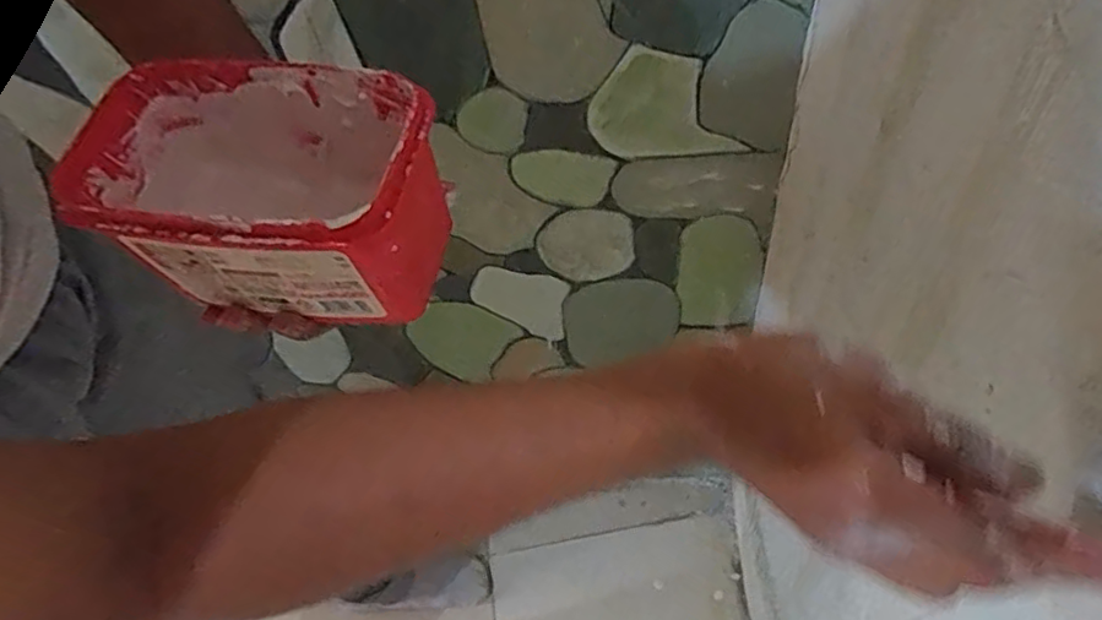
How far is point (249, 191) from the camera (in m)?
0.297
